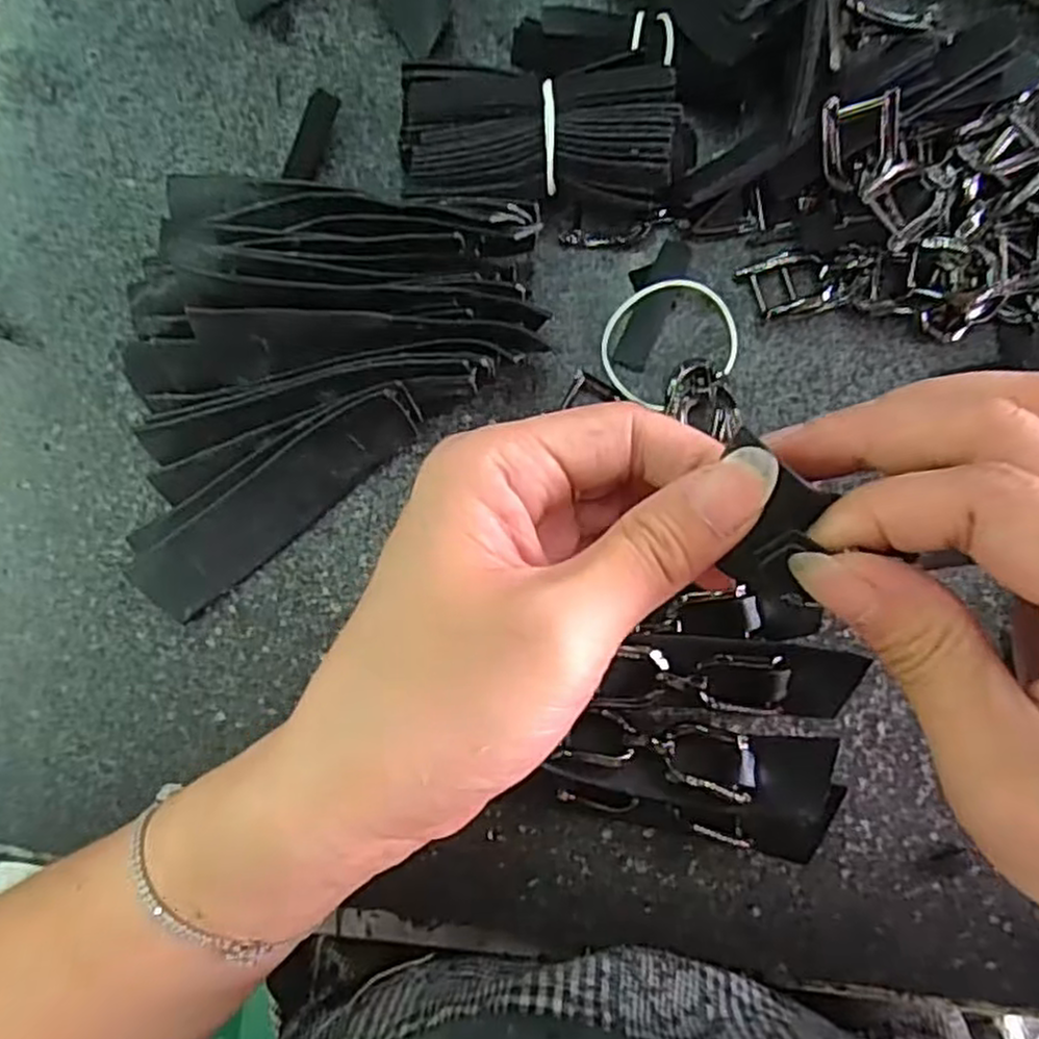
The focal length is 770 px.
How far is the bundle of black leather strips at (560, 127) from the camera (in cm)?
26.4
